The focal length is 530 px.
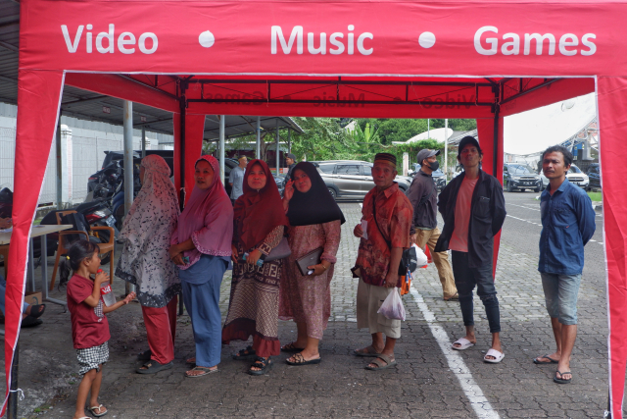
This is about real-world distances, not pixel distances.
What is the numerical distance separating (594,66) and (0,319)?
5.45 meters

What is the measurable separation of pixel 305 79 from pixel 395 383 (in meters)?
3.43

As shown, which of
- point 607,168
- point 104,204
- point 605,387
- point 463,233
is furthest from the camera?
point 104,204

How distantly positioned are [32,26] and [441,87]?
4.28 meters

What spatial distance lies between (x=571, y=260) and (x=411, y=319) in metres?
2.08

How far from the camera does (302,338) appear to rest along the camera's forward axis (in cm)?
466

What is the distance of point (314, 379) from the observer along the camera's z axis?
410cm

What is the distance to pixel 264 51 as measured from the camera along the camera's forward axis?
3211 mm

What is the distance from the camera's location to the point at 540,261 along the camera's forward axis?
4266mm

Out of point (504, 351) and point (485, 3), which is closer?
point (485, 3)

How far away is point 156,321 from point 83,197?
615 inches

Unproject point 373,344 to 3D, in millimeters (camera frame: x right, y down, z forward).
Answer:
(530, 1188, 4625)

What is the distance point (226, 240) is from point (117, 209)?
6613 millimetres

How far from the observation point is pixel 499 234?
18.9ft

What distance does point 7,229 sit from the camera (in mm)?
5465

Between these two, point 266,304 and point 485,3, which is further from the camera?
point 266,304

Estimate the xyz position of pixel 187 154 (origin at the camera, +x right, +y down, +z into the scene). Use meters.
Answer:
(-1.50, -0.65, 6.25)

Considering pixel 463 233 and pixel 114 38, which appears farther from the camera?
pixel 463 233

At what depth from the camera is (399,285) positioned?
4.29 m

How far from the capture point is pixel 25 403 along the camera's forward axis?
3.57m

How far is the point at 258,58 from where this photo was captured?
10.6 feet

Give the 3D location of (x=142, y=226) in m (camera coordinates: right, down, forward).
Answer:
(-1.30, 0.13, 4.00)

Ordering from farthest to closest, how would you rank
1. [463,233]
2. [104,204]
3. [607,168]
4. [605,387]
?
1. [104,204]
2. [463,233]
3. [605,387]
4. [607,168]
